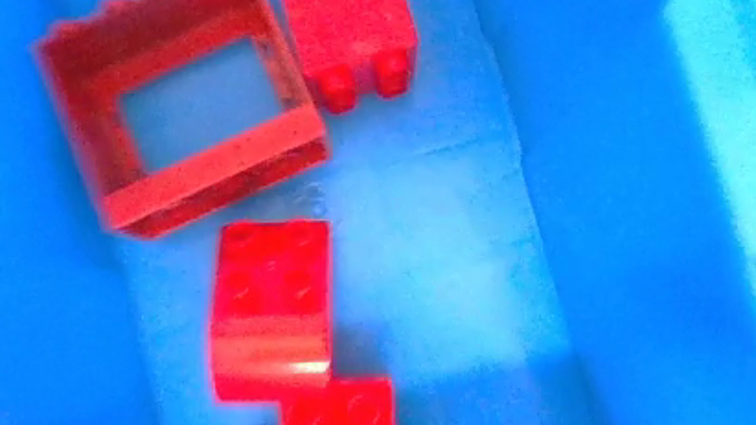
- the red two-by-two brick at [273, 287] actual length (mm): 48
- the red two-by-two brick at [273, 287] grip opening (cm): 3.1
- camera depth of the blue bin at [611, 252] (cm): 15.8
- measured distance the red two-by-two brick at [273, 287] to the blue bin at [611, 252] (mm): 83
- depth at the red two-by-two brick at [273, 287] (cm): 19.1
